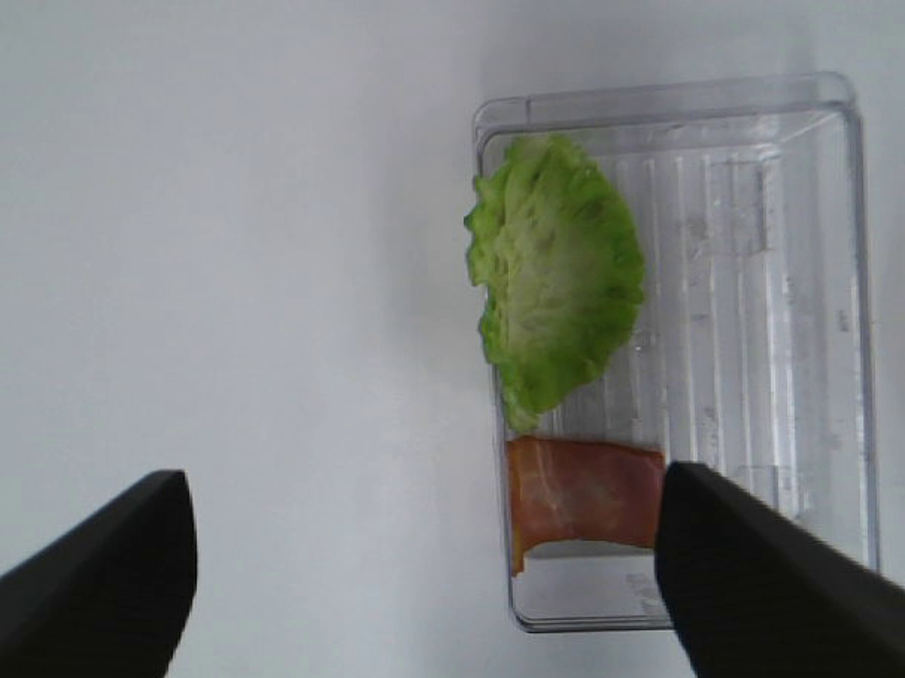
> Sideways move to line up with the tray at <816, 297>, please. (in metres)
Just about 0.166 metres to the right.
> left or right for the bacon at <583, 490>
Right, no doubt.
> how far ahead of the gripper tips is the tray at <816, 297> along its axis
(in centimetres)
I'd say 18.9 centimetres.
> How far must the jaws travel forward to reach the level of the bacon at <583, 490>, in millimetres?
Approx. 166 millimetres.
